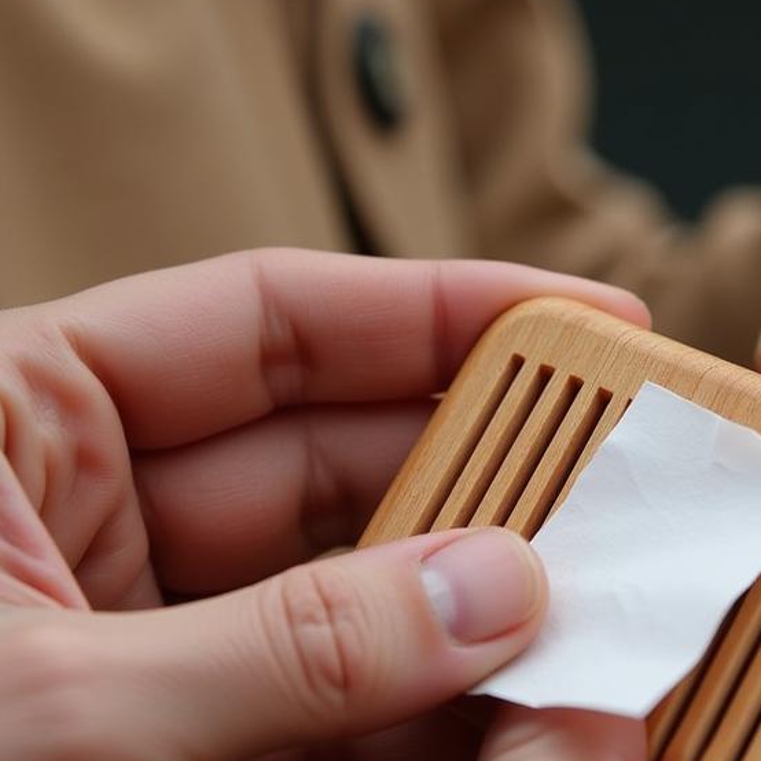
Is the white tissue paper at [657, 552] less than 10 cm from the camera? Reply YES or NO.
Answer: NO
